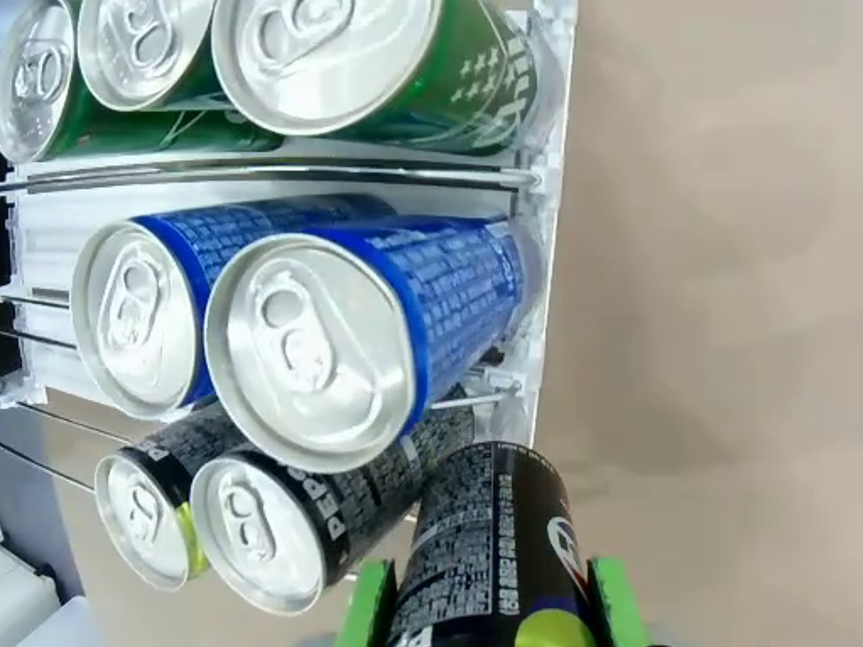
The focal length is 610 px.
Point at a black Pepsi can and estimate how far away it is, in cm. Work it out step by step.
Position in the image: (477, 549)
Edges: (390, 619), (593, 619)
Apparent size = 593 - 390 = 203 px
Real size ~ 4.4 cm
Distance from the camera = focal length * real size / apparent size = 610 * 4.4 / 203 = 13.2 cm
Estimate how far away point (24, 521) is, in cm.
195.7
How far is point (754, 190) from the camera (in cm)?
21.5
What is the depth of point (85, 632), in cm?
176.7
